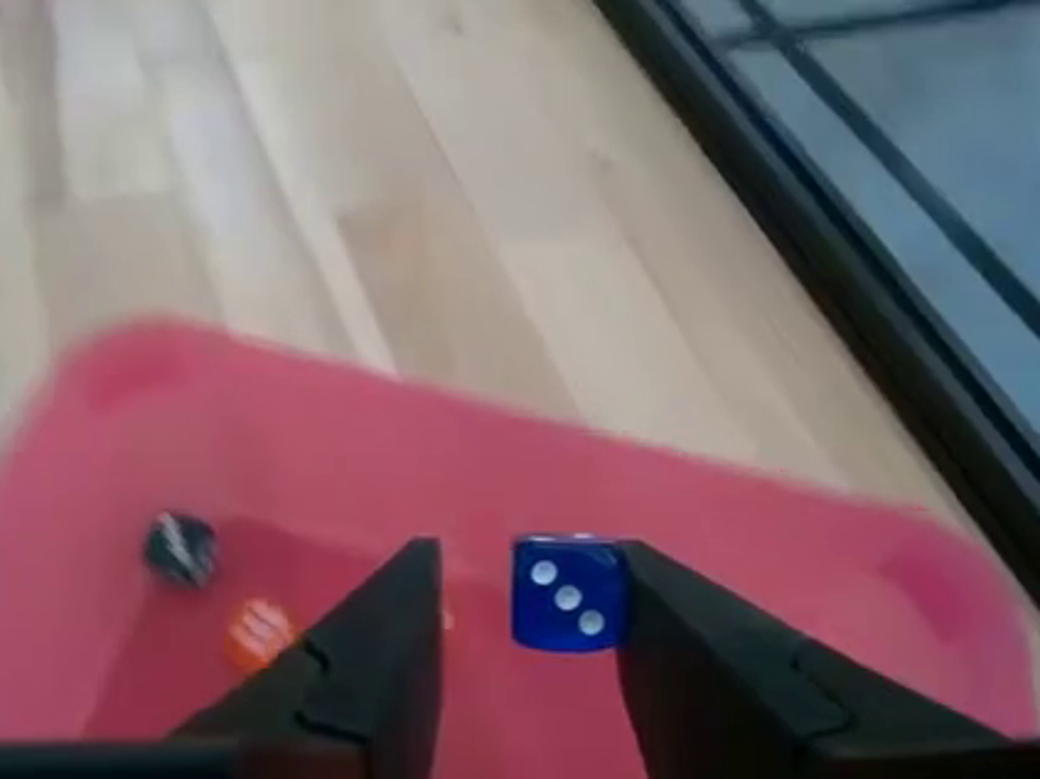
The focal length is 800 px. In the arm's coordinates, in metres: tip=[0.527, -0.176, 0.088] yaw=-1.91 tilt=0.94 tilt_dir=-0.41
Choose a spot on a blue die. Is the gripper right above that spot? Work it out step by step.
Blue die: at (566, 598)
Going straight down, the gripper lands at: (538, 579)
Error right in the image ≈ 0.002 m
Error up in the image ≈ -0.006 m
Image right, in the arm's axes = (cos(yaw), sin(yaw)) = (cos(-1.91), sin(-1.91)) = (-0.333, -0.943)
Image up, in the arm's axes = (-sin(yaw), cos(yaw)) = (0.943, -0.333)
Move = error right × image right + error up × image up = 0.002 × (-0.333, -0.943) + (-0.006) × (0.943, -0.333) = (-0.006, 0.000) m
New position = tip + move = (0.527, -0.176) + (-0.006, 0.000) = (0.521, -0.176) m
Distance to move = √((-0.006)² + 0.000²) = 0.006 m
Lined up (within 0.02 m)? 0.006 < 0.02, so yes
